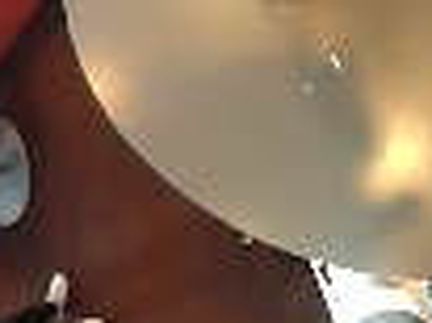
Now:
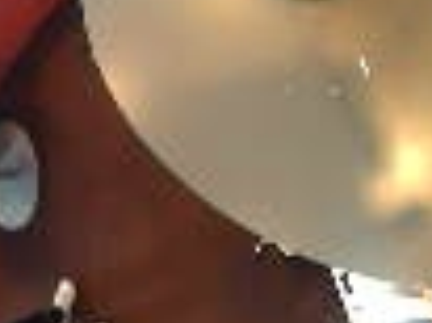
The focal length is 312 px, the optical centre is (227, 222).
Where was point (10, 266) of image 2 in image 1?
[4, 262]
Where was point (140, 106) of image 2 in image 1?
[119, 104]
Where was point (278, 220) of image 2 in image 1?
[256, 215]
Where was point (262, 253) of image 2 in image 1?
[251, 248]
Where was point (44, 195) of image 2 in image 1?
[35, 191]
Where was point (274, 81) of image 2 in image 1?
[250, 78]
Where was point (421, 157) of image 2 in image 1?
[397, 151]
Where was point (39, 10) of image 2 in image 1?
[27, 7]
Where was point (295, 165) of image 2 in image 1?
[272, 161]
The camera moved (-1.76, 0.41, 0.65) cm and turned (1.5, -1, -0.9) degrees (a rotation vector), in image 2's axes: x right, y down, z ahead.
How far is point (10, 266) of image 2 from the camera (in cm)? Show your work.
Match in image 1: (4, 262)
Lens distortion: too large to triangulate
Depth ≈ 168.6 cm
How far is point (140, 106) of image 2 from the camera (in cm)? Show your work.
Match in image 1: (119, 104)
Lens distortion: too large to triangulate
Depth ≈ 36.0 cm
